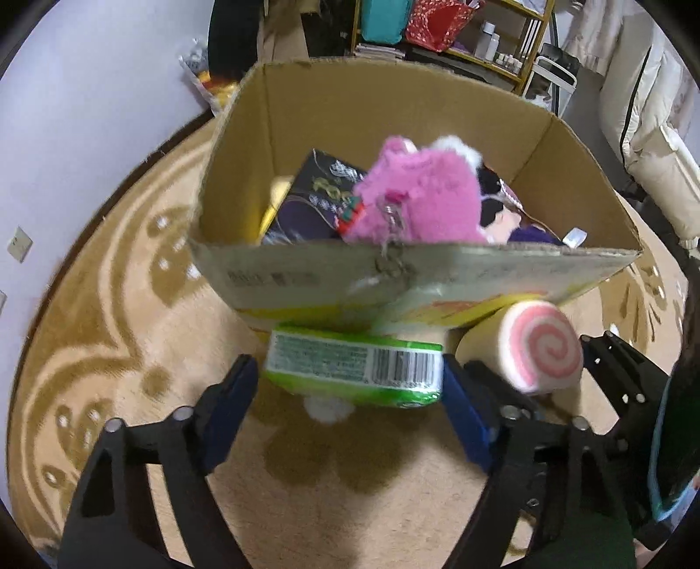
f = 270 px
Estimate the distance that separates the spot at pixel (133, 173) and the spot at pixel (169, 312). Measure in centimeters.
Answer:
About 100.0 cm apart.
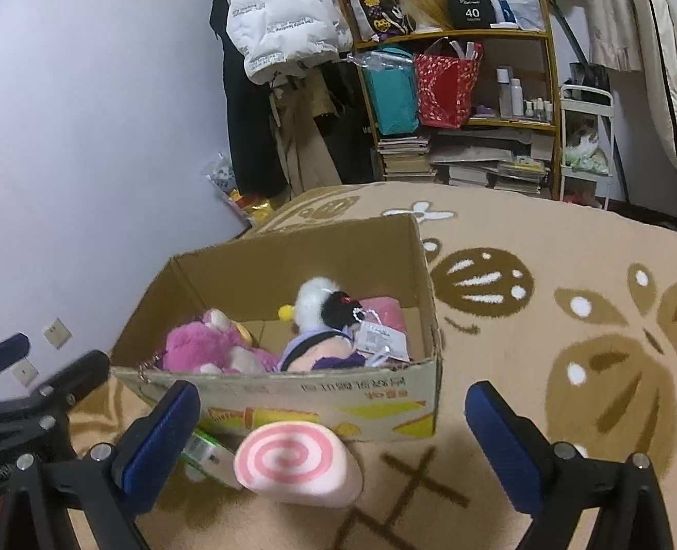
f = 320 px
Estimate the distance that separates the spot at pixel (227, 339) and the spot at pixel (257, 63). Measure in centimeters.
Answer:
About 83.9 cm apart.
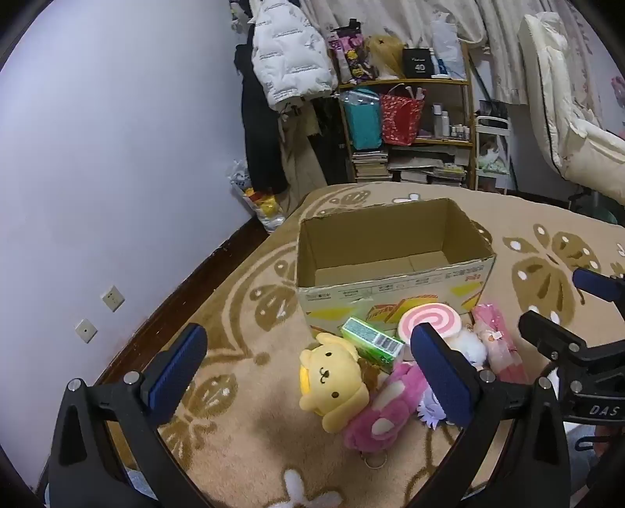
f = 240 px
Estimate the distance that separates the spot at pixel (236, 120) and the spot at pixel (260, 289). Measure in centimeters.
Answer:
About 117.2 cm apart.
